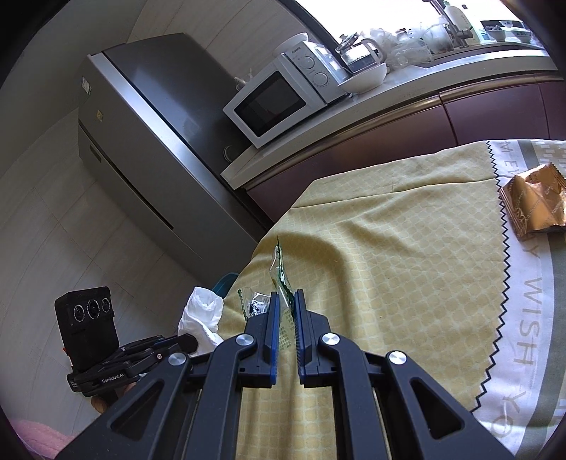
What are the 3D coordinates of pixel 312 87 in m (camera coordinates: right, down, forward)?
(0.093, -0.528, 0.586)

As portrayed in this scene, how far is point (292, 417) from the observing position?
138 mm

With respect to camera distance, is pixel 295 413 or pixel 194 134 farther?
pixel 194 134

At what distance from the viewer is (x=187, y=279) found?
1.545 m

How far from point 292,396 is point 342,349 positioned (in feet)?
0.417

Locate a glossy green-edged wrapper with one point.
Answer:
(281, 272)

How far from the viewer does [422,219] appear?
0.662ft

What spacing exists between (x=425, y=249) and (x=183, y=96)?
1014mm

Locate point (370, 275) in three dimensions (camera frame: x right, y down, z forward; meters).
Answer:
(0.086, 0.030, 0.204)

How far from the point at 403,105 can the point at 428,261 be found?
430 mm

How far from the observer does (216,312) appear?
0.185 metres

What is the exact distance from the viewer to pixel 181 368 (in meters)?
0.060

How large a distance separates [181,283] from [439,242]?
1.653 meters

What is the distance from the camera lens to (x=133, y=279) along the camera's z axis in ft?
4.091

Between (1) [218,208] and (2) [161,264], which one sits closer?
(1) [218,208]

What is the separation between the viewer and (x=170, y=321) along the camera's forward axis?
54.61 inches

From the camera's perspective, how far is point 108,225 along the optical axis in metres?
1.157

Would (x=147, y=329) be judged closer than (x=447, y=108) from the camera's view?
No
